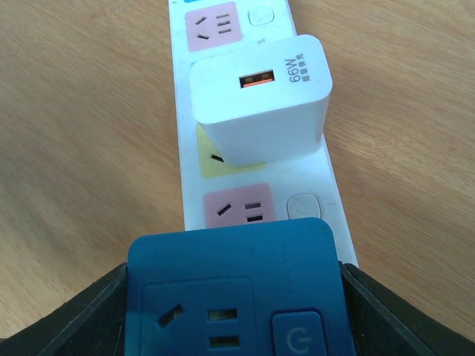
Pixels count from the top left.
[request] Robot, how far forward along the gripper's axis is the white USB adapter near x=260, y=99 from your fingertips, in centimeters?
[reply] 3
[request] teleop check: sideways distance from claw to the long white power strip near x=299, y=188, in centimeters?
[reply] right by 3
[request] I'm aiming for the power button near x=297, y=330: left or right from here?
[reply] right
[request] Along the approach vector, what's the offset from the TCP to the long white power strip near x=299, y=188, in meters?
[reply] 0.05
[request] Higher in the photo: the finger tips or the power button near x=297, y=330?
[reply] the finger tips
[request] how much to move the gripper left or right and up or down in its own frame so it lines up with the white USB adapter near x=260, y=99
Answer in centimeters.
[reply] right by 1, then up by 5
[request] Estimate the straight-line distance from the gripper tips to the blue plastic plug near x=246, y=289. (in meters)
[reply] 0.02
